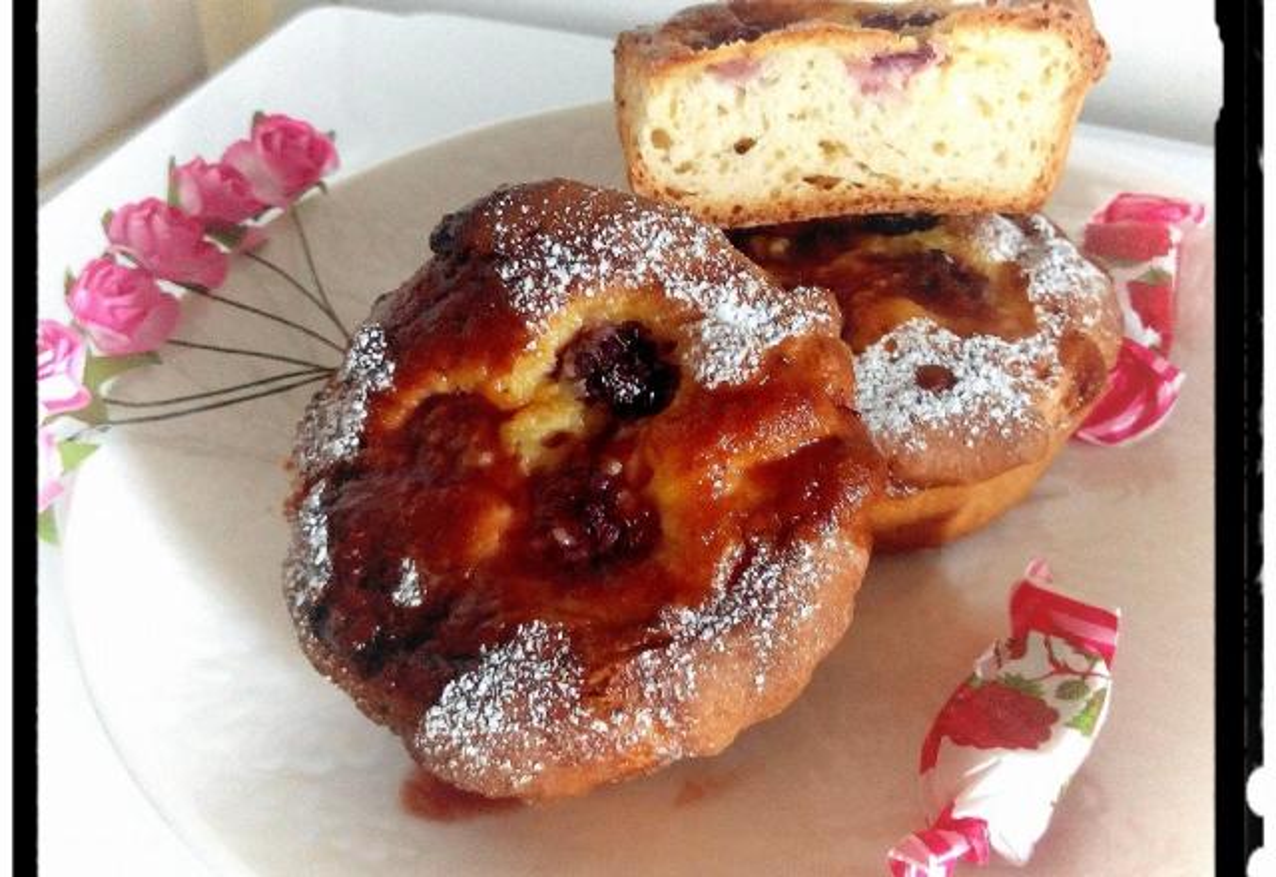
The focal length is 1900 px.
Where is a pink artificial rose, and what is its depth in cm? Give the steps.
Pixel: (166, 244)
Opposite edges: (112, 214), (224, 276)
Size in the image = √((224 − 112)² + (276 − 214)²) = 128 px
True size ≈ 2.0 cm
Distance = focal length × true size / size in the image = 1900 × 2.0 / 128 = 29.7 cm
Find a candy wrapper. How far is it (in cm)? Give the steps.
Pixel: (1143, 309)
Opposite edges: (1131, 441), (1147, 196)
Size in the image = √((1147 − 1131)² + (441 − 196)²) = 246 px
True size ≈ 3.7 cm
Distance = focal length × true size / size in the image = 1900 × 3.7 / 246 = 28.6 cm
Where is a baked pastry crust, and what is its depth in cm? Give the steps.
Pixel: (579, 497)
Opposite edges: (417, 760), (734, 252)
Size in the image = √((734 − 417)² + (760 − 252)²) = 599 px
True size ≈ 7.3 cm
Distance = focal length × true size / size in the image = 1900 × 7.3 / 599 = 23.2 cm
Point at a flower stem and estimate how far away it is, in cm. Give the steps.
Pixel: (210, 405)
Opposite edges: (78, 433), (321, 379)
Size in the image = √((321 − 78)² + (433 − 379)²) = 249 px
True size ≈ 3.6 cm
Distance = focal length × true size / size in the image = 1900 × 3.6 / 249 = 27.5 cm
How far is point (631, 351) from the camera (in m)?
0.238
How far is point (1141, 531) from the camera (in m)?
0.263
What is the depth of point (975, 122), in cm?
26.5
